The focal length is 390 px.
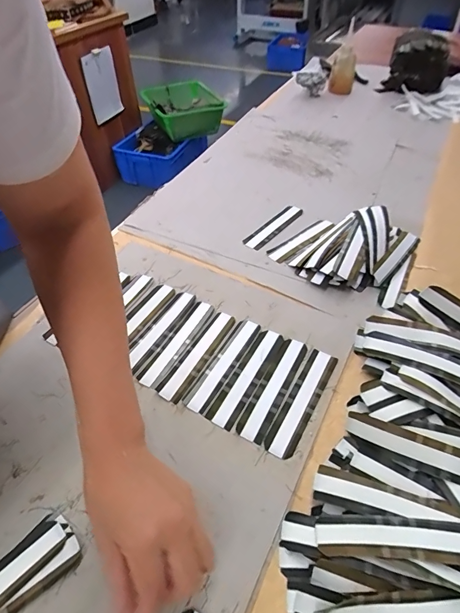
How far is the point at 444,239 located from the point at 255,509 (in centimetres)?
88.9

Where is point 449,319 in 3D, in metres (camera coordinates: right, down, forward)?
(0.262, 0.015, 0.462)

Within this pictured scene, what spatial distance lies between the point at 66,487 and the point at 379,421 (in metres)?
0.31

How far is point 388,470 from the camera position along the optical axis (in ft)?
1.20

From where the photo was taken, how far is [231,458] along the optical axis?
0.39m

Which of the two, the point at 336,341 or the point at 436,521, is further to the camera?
the point at 336,341

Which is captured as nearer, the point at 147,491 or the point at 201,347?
the point at 147,491

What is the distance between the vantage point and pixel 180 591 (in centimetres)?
27.4

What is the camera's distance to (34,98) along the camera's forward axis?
0.24 metres

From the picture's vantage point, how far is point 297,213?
0.68 metres

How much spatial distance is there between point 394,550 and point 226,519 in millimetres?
140

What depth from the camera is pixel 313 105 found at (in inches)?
39.80

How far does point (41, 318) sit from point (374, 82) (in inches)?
45.46

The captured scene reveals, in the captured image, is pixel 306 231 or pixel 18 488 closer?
pixel 18 488

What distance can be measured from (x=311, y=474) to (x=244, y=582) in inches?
4.33

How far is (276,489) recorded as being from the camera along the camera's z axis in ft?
1.19

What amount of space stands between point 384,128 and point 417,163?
154 millimetres

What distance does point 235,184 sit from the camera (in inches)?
29.70

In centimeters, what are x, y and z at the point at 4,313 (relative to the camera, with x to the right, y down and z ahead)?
(-29.2, 0.9, 49.8)

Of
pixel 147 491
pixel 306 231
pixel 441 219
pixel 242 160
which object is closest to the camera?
pixel 147 491

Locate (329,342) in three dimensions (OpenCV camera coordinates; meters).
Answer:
(0.123, 0.044, 0.475)

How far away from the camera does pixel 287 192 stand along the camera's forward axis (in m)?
0.71

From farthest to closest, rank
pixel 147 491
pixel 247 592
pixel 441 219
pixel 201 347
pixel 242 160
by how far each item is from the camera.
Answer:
1. pixel 441 219
2. pixel 242 160
3. pixel 201 347
4. pixel 247 592
5. pixel 147 491
